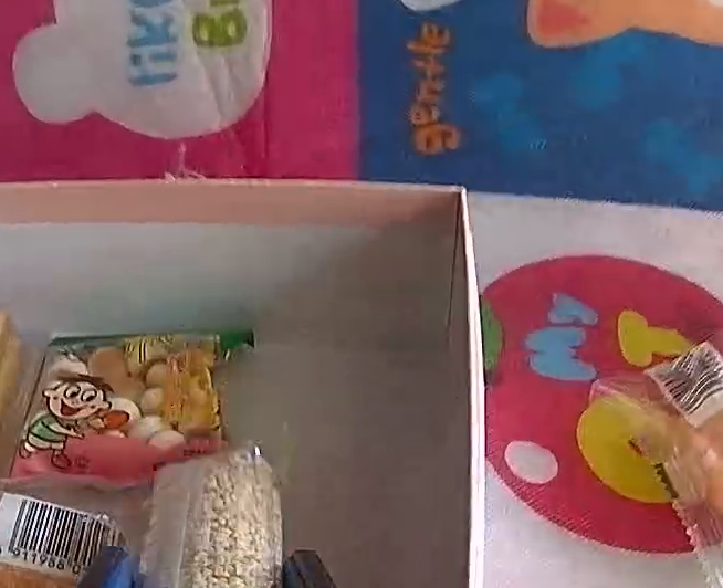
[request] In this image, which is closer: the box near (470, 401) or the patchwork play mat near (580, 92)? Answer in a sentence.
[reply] Comparing the box near (470, 401) with the patchwork play mat near (580, 92), the nearer to the camera is the box.
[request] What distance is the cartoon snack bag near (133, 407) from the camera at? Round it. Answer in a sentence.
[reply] The distance from the camera to the cartoon snack bag near (133, 407) comes out to 10 inches.
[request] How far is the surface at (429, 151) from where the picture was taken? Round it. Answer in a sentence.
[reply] The surface at (429, 151) has a depth from the camera of 14 inches.
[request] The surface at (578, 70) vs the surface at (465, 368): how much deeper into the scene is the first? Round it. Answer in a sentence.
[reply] The depth of the surface at (578, 70) exceeds that of the surface at (465, 368) by 5 inches.
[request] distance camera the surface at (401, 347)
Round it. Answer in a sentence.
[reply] From where the picture was taken, the surface at (401, 347) is about 11 inches away.
